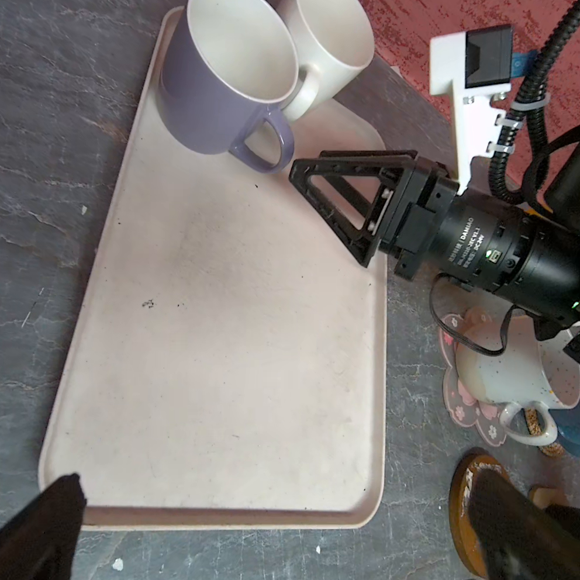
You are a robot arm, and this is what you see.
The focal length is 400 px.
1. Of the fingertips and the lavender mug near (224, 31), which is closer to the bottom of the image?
The fingertips are nearer the bottom of the image than the lavender mug near (224, 31).
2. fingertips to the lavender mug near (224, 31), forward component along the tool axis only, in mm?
It's 281 mm.
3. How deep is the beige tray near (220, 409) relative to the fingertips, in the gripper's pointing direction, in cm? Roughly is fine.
16 cm.
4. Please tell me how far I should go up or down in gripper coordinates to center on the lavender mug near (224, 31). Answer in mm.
The gripper should go 104 mm up.
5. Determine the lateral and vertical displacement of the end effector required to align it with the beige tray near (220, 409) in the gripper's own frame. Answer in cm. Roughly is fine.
Move the gripper 4 cm to the left and 13 cm down.
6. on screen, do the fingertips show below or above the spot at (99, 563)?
In the image, the fingertips are above the spot at (99, 563).
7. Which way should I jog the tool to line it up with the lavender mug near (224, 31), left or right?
Confirmed: left.
